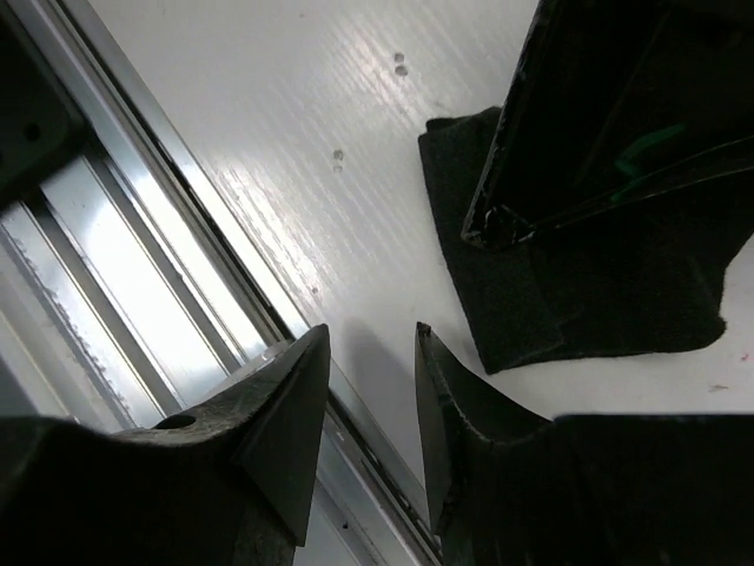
how far is the hand from the sock at (566, 301) at the finger tips
I need it in m. A rough figure will do. Number only.
=> 0.07
